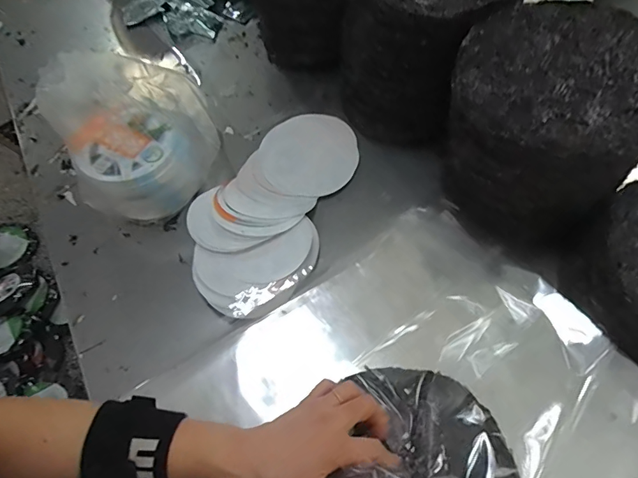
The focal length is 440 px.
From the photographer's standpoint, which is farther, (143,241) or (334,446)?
(143,241)

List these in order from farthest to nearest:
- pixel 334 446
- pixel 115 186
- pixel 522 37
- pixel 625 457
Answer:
pixel 115 186
pixel 522 37
pixel 625 457
pixel 334 446

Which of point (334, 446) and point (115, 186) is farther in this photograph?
point (115, 186)

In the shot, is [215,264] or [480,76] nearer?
[480,76]

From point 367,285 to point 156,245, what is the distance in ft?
0.959

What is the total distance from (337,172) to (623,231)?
0.350 meters

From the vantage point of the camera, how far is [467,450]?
0.422 meters

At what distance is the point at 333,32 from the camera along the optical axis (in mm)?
670

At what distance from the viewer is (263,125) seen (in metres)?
0.701

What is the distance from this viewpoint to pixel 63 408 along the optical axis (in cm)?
38.0

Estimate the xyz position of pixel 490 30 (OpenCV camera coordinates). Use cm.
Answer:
(19.0, -23.1, 48.3)

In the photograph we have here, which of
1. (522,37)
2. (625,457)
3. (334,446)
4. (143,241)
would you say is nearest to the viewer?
(334,446)

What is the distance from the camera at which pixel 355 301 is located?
516 millimetres

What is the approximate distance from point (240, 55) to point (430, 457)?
2.298 feet

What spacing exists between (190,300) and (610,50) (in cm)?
54.0

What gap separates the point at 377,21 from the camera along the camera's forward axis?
544 mm

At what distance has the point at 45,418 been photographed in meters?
0.362

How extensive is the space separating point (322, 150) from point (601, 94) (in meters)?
0.350

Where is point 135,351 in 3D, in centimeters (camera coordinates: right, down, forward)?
(-21.8, 13.4, 51.9)

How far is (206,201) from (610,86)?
1.569 feet

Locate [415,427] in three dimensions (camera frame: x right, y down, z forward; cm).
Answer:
(9.6, 18.9, 43.8)

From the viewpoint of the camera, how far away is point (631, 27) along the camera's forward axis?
1.480 feet

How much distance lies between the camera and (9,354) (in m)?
1.180
